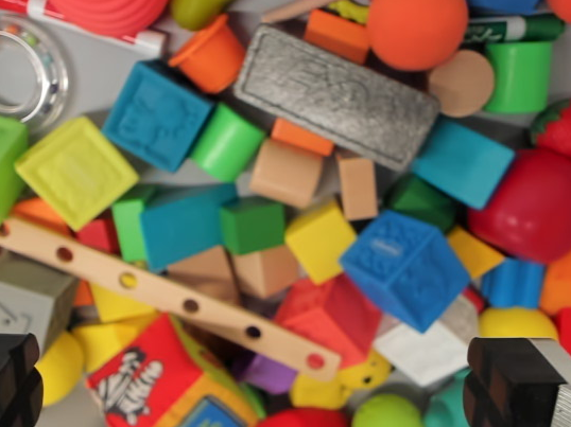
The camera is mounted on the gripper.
At which pixel can you see a red block, and how far away, in meters?
(x=339, y=315), 0.391 metres
At which pixel can you see an orange ball, and how far away, in meters?
(x=416, y=19), 0.319 metres
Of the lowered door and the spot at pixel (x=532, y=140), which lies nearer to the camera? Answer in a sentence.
I can't spot any lowered door.
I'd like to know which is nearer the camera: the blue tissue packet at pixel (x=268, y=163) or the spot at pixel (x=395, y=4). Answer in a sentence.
I don't see a blue tissue packet.
The spot at pixel (x=558, y=147) — depth? Answer in a sentence.
The spot at pixel (x=558, y=147) has a depth from the camera of 0.379 metres.
How far off is the long wooden strip at pixel (x=158, y=292) from whoever took this picture? Answer in a sentence.
The range from the camera to the long wooden strip at pixel (x=158, y=292) is 0.400 metres.
Am I right that the spot at pixel (x=397, y=108) is closer to the camera than the spot at pixel (x=110, y=274), or not?
yes
